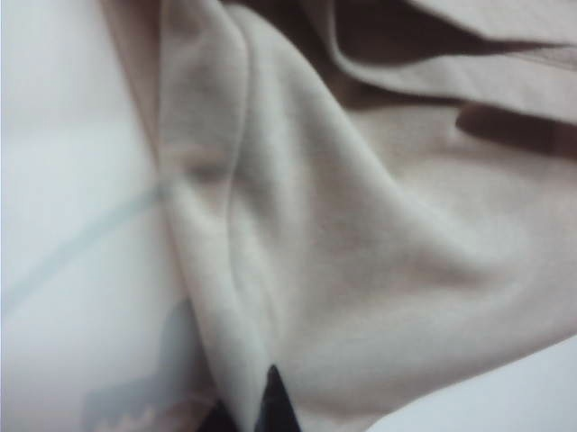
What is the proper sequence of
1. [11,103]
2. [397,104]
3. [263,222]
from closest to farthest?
[11,103]
[263,222]
[397,104]

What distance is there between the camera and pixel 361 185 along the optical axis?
128mm

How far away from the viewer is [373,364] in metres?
0.132

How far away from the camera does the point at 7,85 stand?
0.088 metres

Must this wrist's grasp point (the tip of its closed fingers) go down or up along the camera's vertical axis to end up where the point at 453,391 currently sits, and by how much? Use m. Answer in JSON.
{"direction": "down", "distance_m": 0.026}

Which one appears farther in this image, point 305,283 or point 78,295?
point 305,283

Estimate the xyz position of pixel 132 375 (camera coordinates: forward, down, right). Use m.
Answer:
(0.100, 0.039, -0.040)

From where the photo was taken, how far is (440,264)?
0.144m

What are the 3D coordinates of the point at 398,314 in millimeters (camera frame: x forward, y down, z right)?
(139, 33, 34)

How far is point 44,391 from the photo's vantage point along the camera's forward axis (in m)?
0.092

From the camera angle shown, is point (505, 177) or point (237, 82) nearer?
point (237, 82)

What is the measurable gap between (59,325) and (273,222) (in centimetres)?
5.8

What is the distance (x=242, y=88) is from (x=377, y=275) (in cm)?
7.3

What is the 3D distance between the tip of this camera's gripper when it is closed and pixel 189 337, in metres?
0.022

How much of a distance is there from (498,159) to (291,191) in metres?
0.090

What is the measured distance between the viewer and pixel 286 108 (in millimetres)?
118

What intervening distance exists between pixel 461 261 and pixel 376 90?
6.8 centimetres

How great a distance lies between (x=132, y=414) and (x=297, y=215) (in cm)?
6.7

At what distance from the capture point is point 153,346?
4.02 inches

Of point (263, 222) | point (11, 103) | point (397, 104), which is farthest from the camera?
point (397, 104)

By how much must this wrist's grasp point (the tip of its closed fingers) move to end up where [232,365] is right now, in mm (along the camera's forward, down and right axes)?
(8, -1, -7)

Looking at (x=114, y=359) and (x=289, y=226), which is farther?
(x=289, y=226)

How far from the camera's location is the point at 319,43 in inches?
5.15

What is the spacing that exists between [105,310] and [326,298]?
0.062 m

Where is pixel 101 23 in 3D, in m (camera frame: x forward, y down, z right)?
(0.096, -0.045, -0.045)

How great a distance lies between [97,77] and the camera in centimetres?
9.6

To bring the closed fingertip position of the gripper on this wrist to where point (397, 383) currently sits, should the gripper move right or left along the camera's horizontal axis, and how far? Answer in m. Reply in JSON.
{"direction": "right", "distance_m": 0.043}
